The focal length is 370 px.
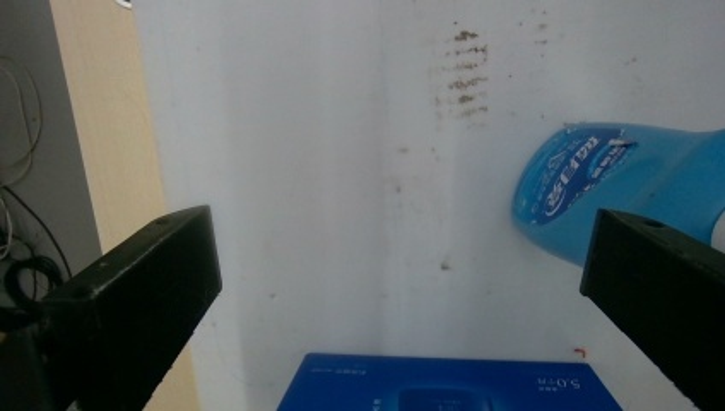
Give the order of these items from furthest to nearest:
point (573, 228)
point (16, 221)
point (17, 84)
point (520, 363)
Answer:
1. point (16, 221)
2. point (17, 84)
3. point (520, 363)
4. point (573, 228)

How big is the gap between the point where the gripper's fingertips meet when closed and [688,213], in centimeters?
10.5

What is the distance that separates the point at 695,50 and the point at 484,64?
5.56 inches

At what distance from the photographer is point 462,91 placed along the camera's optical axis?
0.28 meters

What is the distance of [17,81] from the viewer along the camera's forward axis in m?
1.11

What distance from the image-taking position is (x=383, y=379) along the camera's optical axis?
0.30 meters

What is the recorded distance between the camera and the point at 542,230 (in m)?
0.22

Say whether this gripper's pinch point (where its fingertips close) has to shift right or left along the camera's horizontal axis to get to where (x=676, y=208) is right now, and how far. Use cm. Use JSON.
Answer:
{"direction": "right", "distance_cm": 10.3}

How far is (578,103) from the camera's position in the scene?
27.2 cm

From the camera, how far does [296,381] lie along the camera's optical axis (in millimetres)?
306

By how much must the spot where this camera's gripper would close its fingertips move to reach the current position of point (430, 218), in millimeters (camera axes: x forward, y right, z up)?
(190, 45, -3)

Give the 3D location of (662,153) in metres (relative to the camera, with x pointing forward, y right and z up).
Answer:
(0.146, 0.119, 0.021)

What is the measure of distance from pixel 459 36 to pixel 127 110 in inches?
11.71

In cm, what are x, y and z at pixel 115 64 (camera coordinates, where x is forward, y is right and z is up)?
(33.1, -22.3, 12.7)

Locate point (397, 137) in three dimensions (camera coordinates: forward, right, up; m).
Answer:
(0.295, 0.027, 0.054)

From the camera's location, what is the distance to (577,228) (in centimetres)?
18.4

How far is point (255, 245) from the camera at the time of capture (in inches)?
12.97

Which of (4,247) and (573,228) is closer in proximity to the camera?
(573,228)

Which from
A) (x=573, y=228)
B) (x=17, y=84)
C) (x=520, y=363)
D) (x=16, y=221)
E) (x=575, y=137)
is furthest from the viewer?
(x=16, y=221)

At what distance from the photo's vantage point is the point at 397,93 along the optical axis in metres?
0.29

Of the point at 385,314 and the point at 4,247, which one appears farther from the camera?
the point at 4,247

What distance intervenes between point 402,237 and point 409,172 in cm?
5.4

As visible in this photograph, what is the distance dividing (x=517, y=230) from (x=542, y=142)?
7.0cm

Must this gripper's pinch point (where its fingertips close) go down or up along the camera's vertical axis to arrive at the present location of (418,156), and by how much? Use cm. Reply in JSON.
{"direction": "up", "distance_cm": 4.7}

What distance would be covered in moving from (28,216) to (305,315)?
1.36 m

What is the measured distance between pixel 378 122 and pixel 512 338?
213 millimetres
